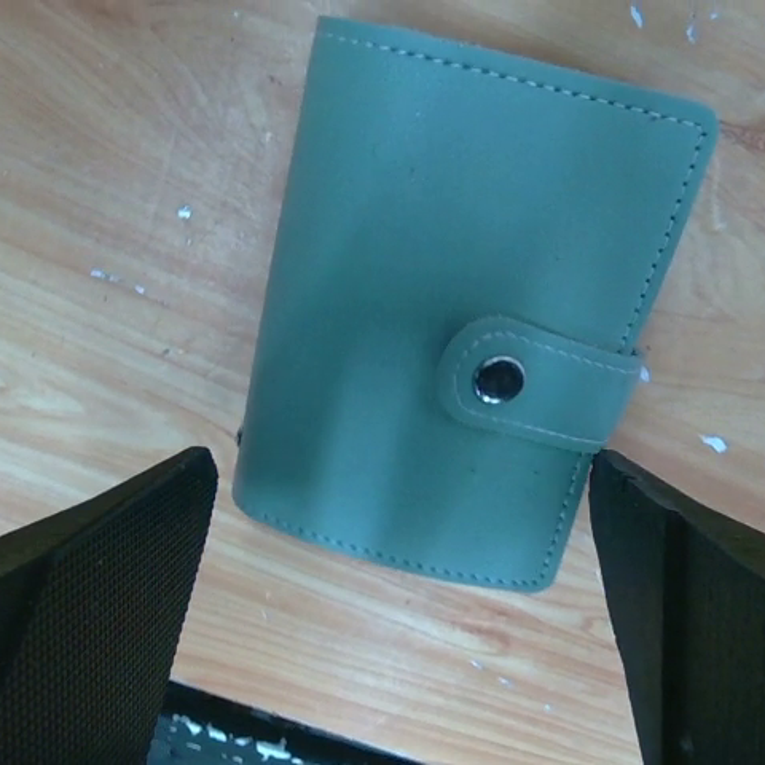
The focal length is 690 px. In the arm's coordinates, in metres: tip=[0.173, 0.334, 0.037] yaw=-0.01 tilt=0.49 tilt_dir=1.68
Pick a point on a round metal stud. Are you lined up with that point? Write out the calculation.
Round metal stud: pixel (498, 378)
Going straight down, the gripper lands at: (401, 468)
Offset right in the image ~ 0.020 m
Offset up in the image ~ 0.027 m
Image right, in the arm's axes = (cos(yaw), sin(yaw)) = (cos(-0.01), sin(-0.01)) = (1.000, -0.010)
Image up, in the arm's axes = (-sin(yaw), cos(yaw)) = (0.010, 1.000)
Move = offset right * image right + offset up * image up = 0.020 * (1.000, -0.010) + 0.027 * (0.010, 1.000) = (0.020, 0.027) m
Goal = tip + move = (0.173, 0.334) + (0.020, 0.027) = (0.193, 0.361) m
Distance to move = sqrt(0.020**2 + 0.027**2) = 0.034 m
Lined up (within 0.02 m)? 0.034 >= 0.02, so no
